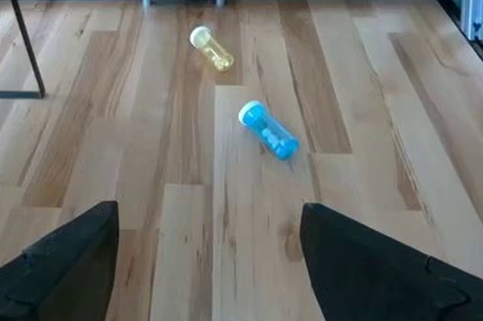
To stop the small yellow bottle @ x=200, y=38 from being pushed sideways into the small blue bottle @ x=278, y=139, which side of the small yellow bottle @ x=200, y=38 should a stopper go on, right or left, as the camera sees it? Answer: right
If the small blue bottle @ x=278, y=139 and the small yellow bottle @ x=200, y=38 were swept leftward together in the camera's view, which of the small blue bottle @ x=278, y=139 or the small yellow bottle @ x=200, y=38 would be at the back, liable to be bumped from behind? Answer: the small blue bottle
